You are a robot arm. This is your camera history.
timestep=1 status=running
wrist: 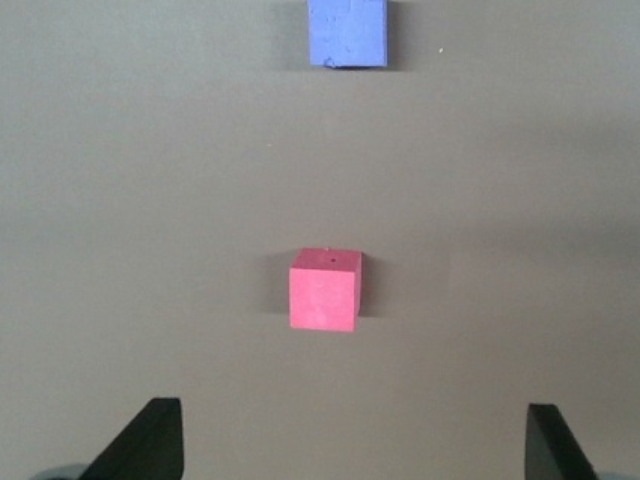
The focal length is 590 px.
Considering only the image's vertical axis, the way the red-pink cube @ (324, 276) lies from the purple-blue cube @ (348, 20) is down.
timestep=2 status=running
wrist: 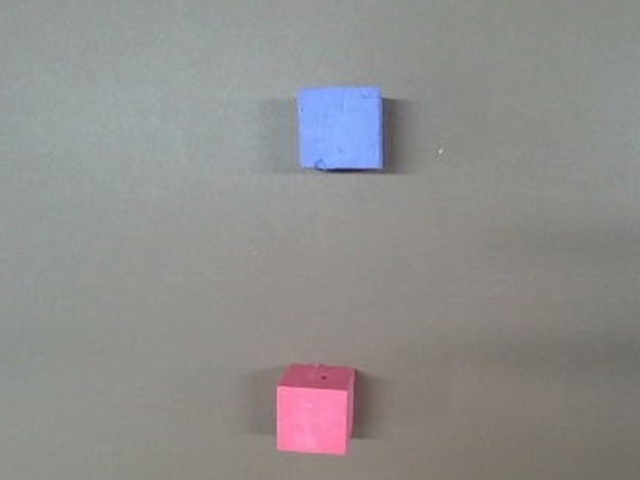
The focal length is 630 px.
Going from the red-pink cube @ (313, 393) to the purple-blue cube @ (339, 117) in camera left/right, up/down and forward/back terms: 2.6 centimetres right, 21.3 centimetres up and 5.6 centimetres back.
